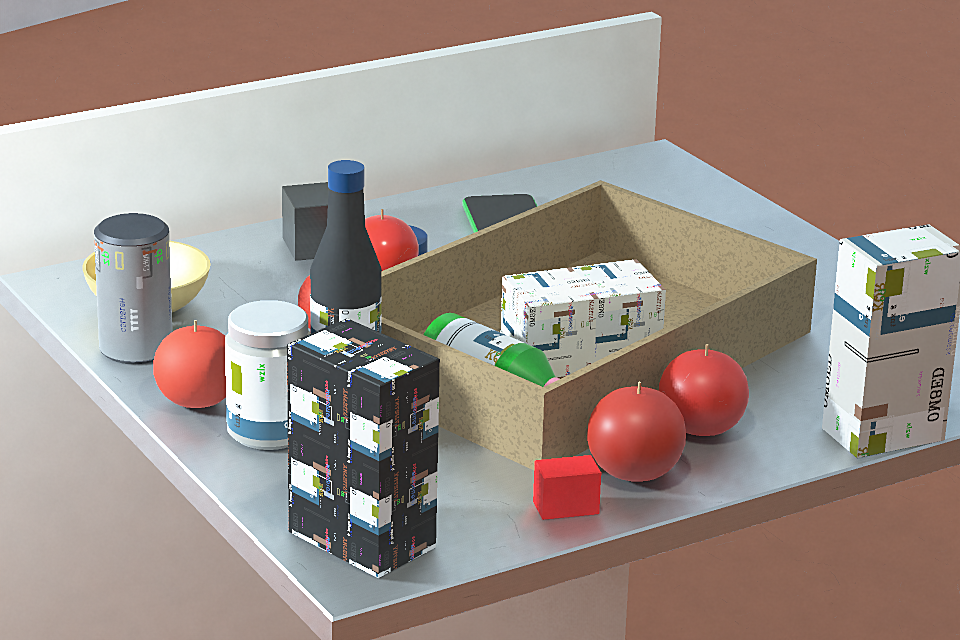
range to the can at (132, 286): 7.3 ft
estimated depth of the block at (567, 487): 6.6 ft
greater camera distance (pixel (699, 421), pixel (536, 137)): Pixel (536, 137)
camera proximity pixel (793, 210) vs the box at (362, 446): The box at (362, 446)
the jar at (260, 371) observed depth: 6.8 ft
